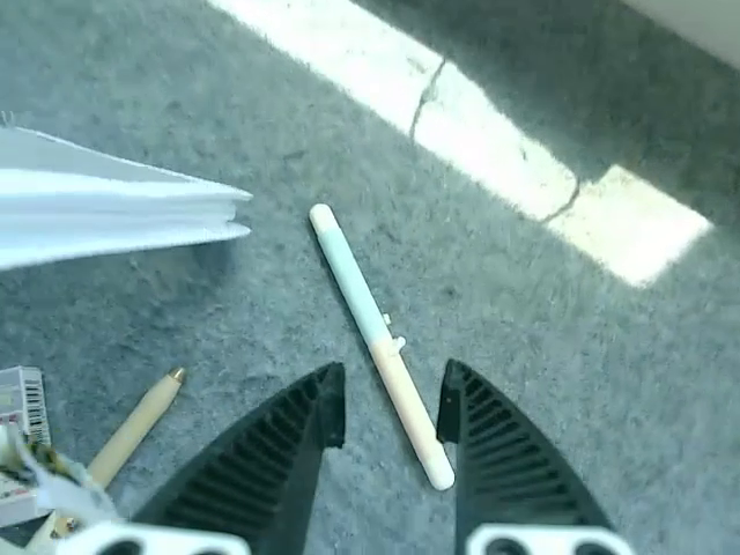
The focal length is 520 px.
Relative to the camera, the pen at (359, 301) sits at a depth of 9.6 inches.
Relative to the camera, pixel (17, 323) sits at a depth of 9.0 inches.
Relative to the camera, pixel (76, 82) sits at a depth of 10.1 inches.
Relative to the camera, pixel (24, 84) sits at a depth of 10.0 inches.
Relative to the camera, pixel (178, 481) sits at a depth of 3.4 inches.
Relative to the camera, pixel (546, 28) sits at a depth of 11.9 inches.
